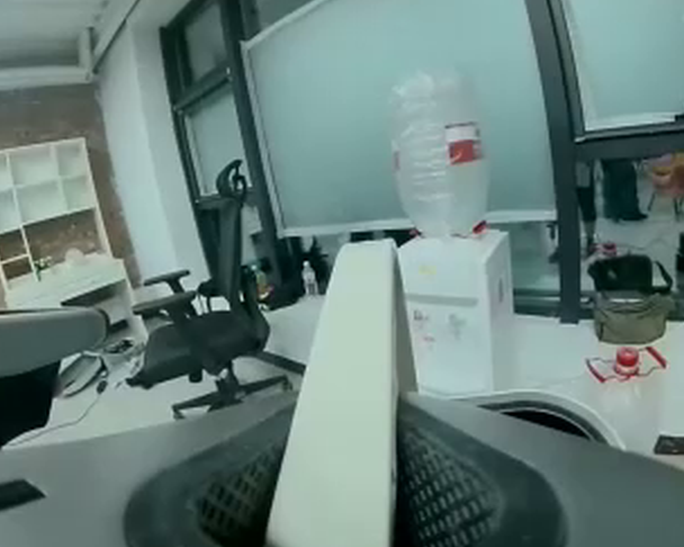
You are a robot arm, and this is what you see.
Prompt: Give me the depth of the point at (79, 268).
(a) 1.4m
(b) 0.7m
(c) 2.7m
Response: (c)

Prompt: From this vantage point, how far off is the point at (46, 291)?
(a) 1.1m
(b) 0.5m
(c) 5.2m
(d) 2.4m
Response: (d)

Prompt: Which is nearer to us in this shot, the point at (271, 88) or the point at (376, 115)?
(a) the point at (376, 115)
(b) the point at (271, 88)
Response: (a)

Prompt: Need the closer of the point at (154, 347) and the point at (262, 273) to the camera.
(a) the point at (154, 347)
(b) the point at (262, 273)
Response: (a)

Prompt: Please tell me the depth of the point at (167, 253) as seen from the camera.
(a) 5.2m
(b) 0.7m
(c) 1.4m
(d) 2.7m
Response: (d)

